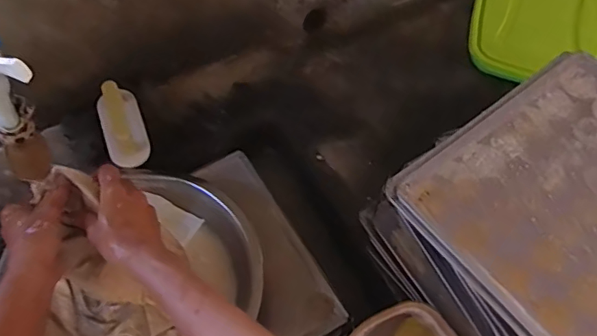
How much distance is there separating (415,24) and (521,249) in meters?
0.521

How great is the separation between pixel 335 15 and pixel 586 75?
43.0 centimetres

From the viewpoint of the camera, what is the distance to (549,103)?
625 millimetres

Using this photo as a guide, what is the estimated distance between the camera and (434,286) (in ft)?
2.011

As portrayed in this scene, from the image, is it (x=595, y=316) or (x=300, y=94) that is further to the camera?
(x=300, y=94)

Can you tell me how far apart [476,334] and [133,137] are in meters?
0.524

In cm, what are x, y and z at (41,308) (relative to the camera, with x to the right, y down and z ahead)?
(-22.4, 12.3, 43.2)

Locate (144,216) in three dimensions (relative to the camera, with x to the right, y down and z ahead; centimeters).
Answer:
(-14.8, 4.8, 48.9)

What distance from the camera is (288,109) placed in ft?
2.757

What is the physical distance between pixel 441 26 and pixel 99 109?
1.930ft

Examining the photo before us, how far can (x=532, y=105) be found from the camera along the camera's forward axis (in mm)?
624

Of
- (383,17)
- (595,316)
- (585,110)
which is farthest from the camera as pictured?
(383,17)

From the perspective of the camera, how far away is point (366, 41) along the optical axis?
3.023 feet

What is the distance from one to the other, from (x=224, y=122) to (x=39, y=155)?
15.70 inches

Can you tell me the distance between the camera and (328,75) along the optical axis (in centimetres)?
86.7

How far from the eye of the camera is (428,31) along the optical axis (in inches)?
36.45

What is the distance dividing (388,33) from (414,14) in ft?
0.211

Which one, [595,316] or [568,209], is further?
[568,209]

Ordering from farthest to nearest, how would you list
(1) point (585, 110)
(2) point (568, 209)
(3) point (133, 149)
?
(3) point (133, 149)
(1) point (585, 110)
(2) point (568, 209)

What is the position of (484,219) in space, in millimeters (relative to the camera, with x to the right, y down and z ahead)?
(201, 57, 553)

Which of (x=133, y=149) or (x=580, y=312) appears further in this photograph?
(x=133, y=149)

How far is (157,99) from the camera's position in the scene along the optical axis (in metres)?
0.806

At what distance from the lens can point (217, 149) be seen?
2.672 ft
